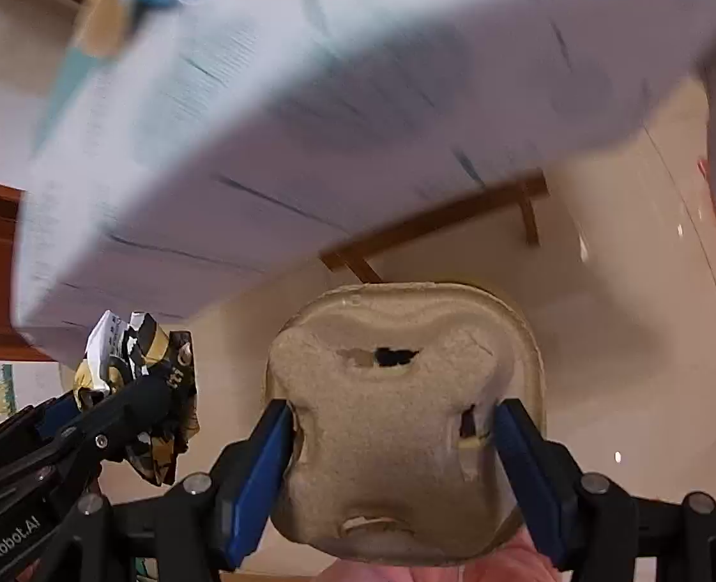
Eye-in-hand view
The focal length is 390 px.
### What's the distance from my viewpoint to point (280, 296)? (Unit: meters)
0.948 meters.

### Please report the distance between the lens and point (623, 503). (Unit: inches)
2.3 inches.

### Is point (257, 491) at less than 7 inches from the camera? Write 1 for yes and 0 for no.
1

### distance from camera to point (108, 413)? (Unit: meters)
0.121 meters.

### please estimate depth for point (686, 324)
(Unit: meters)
0.534 meters.

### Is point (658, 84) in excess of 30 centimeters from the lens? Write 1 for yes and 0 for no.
0

